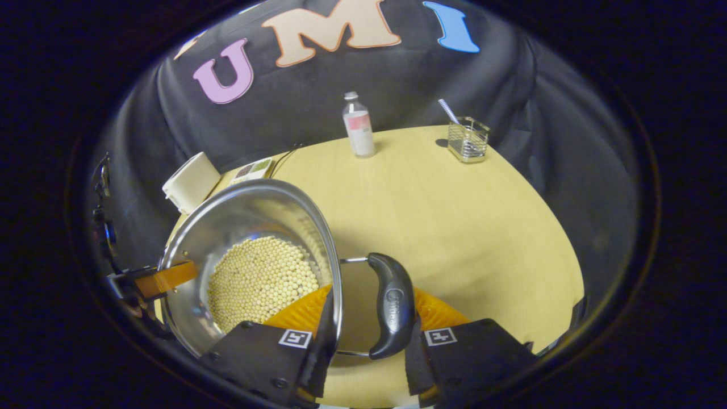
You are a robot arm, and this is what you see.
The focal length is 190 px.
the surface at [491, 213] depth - 0.28 meters
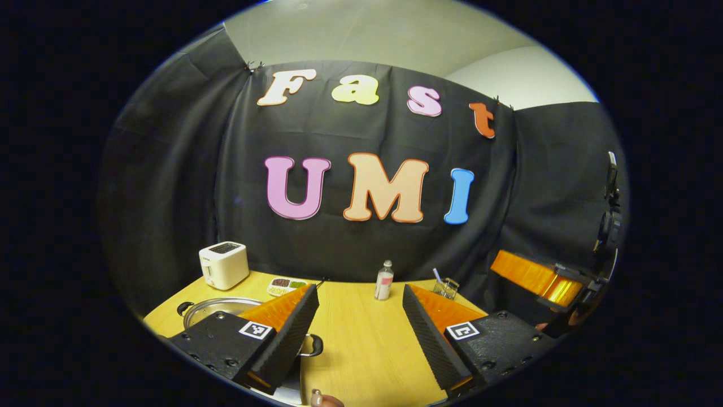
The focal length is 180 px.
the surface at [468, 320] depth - 0.07 meters
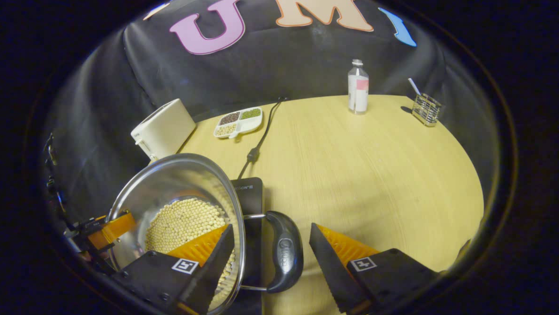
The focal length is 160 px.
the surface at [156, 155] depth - 0.33 meters
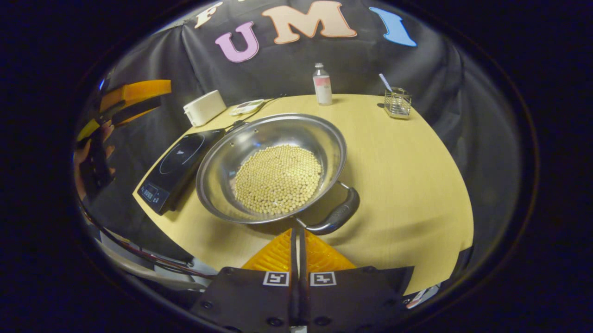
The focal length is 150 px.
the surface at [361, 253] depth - 0.16 meters
